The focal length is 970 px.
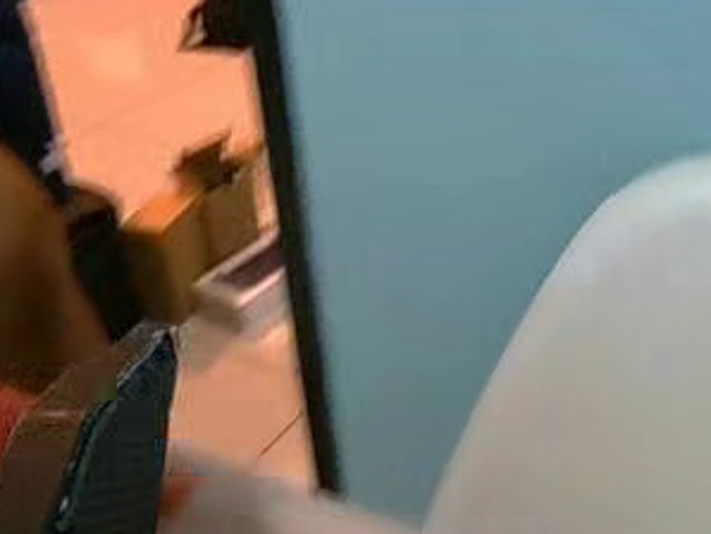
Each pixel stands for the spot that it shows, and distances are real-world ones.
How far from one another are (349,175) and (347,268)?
0.190 ft

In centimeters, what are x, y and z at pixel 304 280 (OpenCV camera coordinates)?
(-2.9, 0.7, 54.8)

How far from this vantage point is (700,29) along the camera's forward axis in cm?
32.7

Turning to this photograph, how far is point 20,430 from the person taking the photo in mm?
96

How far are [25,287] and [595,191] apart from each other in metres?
0.61

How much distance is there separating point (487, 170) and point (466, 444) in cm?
11.8

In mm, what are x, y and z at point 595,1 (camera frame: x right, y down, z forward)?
(88, -97, 347)

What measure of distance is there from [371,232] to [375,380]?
9.8 cm

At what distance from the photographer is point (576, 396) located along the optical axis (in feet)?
1.19

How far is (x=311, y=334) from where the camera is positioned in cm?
56.7

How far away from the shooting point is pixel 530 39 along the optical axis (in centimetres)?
37.4

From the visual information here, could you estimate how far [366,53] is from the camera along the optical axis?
434mm

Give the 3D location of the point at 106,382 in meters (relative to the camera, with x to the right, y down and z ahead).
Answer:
(-0.023, 0.011, 0.091)

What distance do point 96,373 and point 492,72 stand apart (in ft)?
1.05

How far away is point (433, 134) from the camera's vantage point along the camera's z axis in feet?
1.41

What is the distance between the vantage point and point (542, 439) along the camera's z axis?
0.38 meters

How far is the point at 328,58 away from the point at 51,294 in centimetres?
52.0

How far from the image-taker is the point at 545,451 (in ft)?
1.23
